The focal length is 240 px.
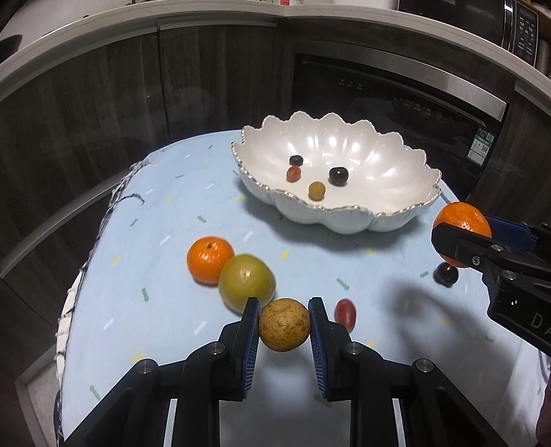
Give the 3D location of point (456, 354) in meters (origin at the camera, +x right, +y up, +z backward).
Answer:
(0.174, -0.120, -0.148)

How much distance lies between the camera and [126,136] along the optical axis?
43.3 centimetres

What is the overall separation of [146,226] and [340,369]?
10.91 inches

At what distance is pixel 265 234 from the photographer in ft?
0.866

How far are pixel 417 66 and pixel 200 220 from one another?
552 mm

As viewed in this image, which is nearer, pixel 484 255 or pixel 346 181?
pixel 484 255

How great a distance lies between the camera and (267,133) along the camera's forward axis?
0.364m

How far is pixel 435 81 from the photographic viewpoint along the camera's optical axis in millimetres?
364

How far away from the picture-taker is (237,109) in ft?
2.047

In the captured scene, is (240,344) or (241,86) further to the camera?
(241,86)

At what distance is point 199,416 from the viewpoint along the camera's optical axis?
1.60 inches

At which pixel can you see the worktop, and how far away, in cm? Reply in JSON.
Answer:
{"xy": [164, 321], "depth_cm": 18.0}

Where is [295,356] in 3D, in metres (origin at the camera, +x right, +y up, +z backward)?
(0.015, -0.104, -0.164)

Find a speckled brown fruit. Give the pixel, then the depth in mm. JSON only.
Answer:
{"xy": [284, 324], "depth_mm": 96}

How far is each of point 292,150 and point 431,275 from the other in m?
0.284

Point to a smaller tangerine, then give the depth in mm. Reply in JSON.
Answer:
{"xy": [209, 259], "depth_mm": 198}

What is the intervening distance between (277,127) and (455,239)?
1.096 feet

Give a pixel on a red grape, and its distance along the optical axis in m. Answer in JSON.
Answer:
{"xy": [344, 313], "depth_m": 0.180}

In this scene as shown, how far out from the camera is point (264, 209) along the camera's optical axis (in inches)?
11.62

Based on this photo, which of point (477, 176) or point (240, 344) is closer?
point (240, 344)

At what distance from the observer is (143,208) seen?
292mm

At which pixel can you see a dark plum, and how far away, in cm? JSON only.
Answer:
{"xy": [444, 273], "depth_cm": 20.4}

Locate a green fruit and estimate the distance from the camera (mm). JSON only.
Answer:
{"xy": [246, 281], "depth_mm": 172}
